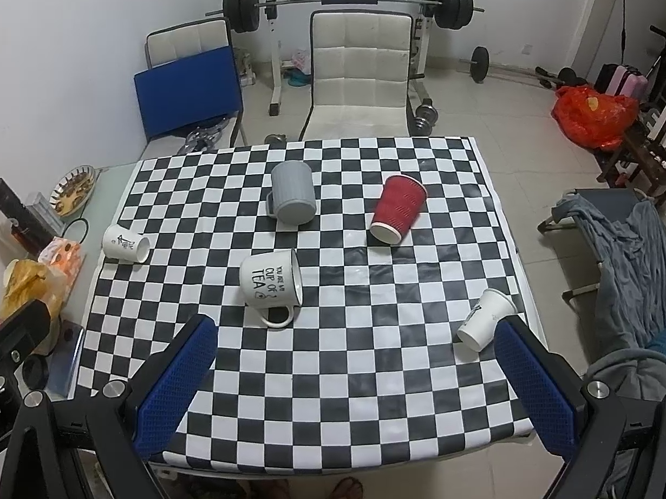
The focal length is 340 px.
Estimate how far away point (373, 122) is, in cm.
134.1
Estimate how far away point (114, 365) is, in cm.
46.2
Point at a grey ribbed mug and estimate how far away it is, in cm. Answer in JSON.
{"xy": [289, 199], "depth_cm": 60.6}
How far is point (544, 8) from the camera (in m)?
2.003
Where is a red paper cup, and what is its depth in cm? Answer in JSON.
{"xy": [404, 195], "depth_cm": 61.4}
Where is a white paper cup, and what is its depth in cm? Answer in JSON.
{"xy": [476, 332], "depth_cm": 48.2}
